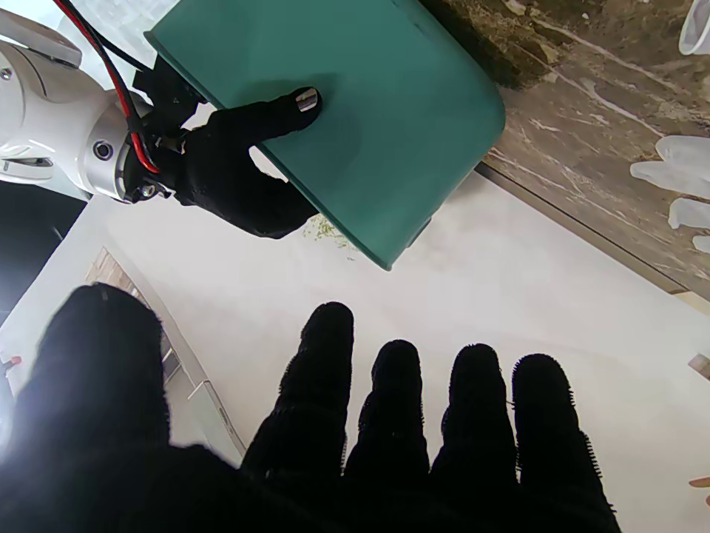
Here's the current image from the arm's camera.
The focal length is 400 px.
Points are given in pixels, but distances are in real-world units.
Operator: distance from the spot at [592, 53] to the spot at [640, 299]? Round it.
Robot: roughly 0.41 m
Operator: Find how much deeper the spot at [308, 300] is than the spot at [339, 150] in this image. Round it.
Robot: roughly 0.46 m
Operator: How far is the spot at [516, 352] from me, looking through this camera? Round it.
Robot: roughly 0.56 m
